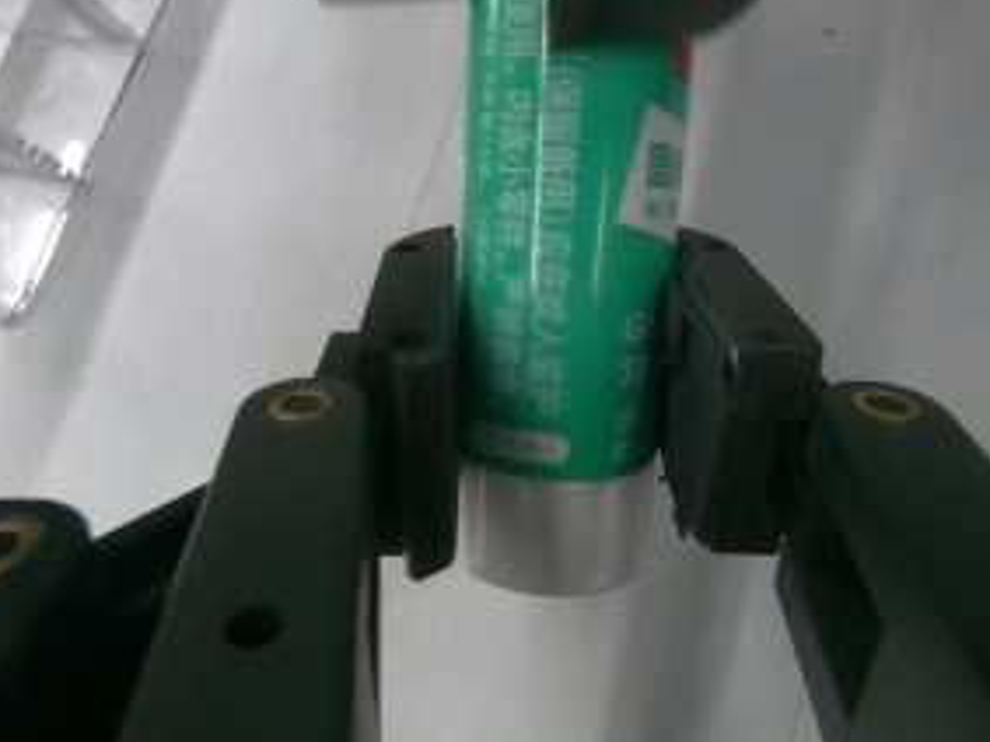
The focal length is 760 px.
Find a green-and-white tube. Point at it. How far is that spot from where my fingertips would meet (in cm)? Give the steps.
Where the fingertips would meet: at (534, 331), depth ≈ 10.8 cm
Green-and-white tube: at (578, 110), depth ≈ 7.0 cm
Ahead = object depth − fingertip depth = 7.0 − 10.8 = -3.8 cm
Right of the fingertips ≈ 0.2 cm
Down from the fingertips ≈ -1.9 cm
Straight-line distance = √(ahead² + right² + down²) = √((-3.8)² + 0.2² + (-1.9)²) = 4.3 cm
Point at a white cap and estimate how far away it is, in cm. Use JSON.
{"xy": [554, 533], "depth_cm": 7.7}
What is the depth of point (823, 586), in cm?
6.4
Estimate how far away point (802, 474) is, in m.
0.068
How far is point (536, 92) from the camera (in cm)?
7.0
